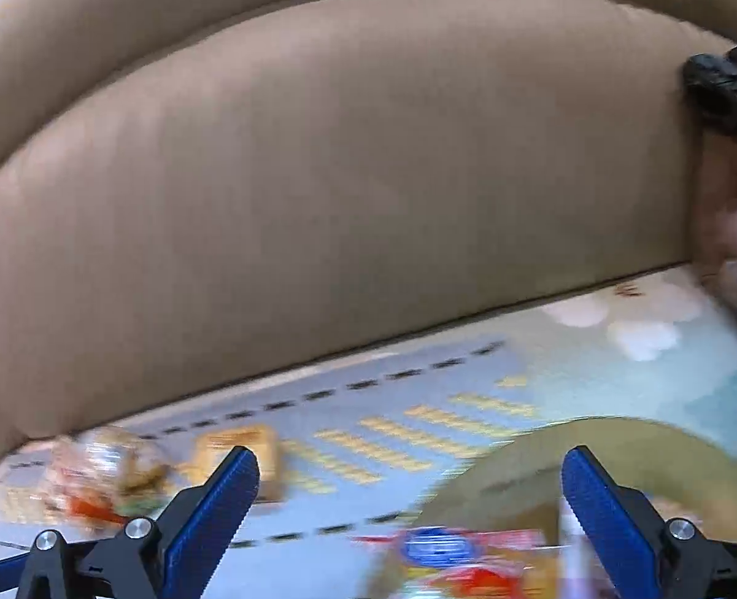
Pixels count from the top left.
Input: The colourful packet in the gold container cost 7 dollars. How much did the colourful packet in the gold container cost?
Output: 7 dollars
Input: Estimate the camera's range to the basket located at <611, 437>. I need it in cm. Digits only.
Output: 20.1
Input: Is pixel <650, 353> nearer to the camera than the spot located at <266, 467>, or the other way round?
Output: spot located at <266, 467>
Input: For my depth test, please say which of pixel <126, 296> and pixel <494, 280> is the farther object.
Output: pixel <494, 280>
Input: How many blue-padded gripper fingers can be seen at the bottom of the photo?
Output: Two fingers
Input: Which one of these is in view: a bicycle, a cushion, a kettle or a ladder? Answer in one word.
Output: Cushion
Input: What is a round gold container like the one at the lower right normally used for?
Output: It is normally used for holding or serving small items such as snacks.
